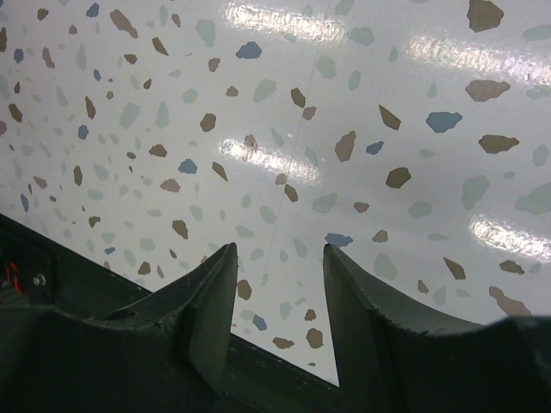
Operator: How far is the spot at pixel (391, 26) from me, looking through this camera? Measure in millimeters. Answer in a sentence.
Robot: Measured from the camera, the spot at pixel (391, 26) is 195 mm away.
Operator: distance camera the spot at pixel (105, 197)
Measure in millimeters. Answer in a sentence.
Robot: Looking through the camera, the spot at pixel (105, 197) is about 325 mm away.
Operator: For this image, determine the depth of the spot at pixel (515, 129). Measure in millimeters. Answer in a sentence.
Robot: Looking through the camera, the spot at pixel (515, 129) is about 185 mm away.
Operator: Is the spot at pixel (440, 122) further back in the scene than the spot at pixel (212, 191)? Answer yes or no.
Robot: no
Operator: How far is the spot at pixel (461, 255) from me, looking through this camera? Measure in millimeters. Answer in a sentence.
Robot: From the viewpoint of this photo, the spot at pixel (461, 255) is 213 mm away.
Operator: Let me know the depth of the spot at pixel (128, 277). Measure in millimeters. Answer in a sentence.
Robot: From the lens, the spot at pixel (128, 277) is about 342 mm away.
